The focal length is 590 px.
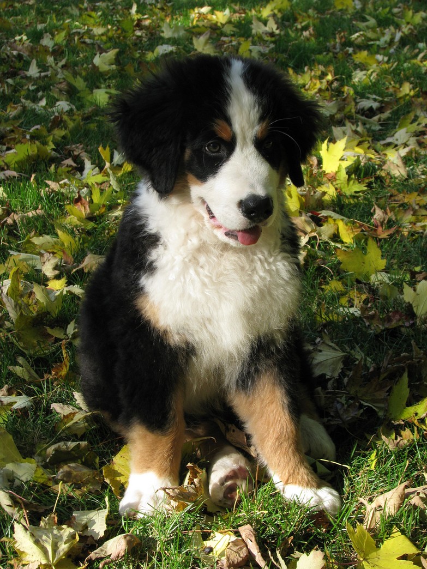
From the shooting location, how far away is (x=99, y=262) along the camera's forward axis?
3.27 m

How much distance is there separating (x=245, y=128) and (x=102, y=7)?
24.0 ft

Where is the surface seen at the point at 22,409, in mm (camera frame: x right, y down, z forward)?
(-863, 564, 2637)

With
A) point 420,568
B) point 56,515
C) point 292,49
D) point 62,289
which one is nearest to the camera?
point 420,568

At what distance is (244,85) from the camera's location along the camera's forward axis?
219 centimetres

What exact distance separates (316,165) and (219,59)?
7.34 feet

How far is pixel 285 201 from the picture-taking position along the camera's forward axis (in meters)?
2.54

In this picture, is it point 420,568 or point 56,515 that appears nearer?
point 420,568

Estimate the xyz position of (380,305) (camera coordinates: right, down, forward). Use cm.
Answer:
(91, 11, 318)

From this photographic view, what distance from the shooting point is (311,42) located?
22.5ft

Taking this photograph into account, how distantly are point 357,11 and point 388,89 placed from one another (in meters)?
3.20

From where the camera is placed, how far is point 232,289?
2279 millimetres

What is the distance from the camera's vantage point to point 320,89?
5.71m

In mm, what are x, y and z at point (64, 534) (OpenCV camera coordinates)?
(-506, 851, 1987)

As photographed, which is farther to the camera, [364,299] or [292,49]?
[292,49]

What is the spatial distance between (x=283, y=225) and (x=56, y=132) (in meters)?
3.06

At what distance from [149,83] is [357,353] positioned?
161 cm

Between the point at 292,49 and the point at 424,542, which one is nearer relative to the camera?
the point at 424,542

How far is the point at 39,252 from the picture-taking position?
3561 millimetres

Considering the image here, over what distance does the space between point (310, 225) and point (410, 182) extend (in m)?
1.05

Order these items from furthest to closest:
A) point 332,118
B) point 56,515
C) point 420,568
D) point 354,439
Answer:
point 332,118, point 354,439, point 56,515, point 420,568

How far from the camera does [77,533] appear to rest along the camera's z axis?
2.03m

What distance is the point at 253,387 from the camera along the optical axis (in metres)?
2.41
